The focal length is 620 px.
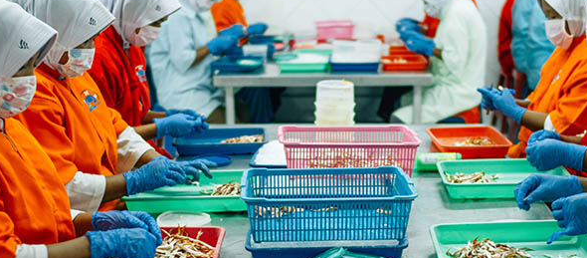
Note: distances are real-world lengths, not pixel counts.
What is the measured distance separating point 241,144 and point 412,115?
221 centimetres

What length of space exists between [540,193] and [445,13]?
10.2ft

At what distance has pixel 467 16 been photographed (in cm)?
476

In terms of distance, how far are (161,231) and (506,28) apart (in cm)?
528

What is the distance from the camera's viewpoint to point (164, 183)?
237 cm

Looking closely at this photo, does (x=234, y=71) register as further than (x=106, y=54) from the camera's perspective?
Yes

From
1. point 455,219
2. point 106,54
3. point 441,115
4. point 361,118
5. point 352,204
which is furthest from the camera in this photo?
point 361,118

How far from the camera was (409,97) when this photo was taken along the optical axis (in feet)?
17.4

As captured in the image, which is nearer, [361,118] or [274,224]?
[274,224]

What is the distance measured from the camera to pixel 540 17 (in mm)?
5405

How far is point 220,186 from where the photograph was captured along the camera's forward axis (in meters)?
2.55

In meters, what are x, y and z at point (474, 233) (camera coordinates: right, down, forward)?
(0.61, 0.35, 2.07)

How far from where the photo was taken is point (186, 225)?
2.22 m

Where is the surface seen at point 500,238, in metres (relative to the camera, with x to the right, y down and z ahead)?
(0.70, 0.37, 2.07)

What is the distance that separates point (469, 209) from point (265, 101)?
3955 millimetres

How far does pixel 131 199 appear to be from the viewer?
2405 mm

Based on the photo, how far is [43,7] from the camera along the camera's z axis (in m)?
2.37

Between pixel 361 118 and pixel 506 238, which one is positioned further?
pixel 361 118

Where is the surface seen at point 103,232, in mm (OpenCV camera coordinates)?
(-542, 297, 1819)

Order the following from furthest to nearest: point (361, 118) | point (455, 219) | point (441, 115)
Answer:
point (361, 118) → point (441, 115) → point (455, 219)

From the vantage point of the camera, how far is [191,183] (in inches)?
102

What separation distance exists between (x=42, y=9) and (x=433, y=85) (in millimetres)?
3354

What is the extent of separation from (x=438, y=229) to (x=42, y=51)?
138 cm
